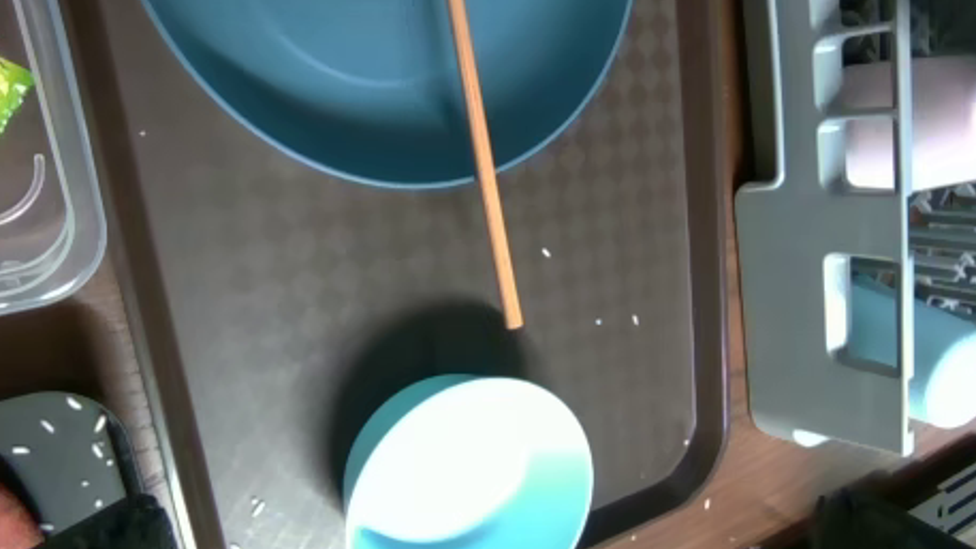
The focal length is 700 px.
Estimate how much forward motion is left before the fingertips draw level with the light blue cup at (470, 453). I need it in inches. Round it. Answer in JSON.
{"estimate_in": 8}
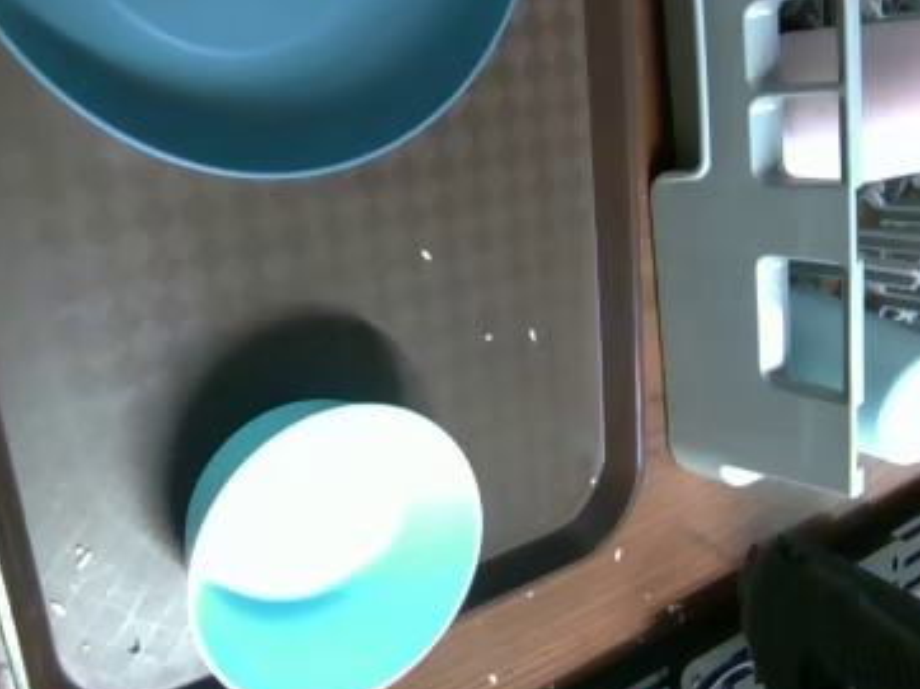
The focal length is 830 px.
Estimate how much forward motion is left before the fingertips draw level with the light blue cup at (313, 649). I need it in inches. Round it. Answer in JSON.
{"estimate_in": 6}
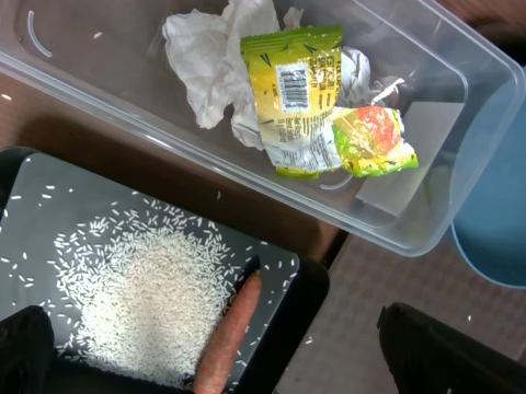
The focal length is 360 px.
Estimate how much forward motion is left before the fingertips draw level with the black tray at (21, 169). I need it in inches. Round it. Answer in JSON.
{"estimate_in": 7}
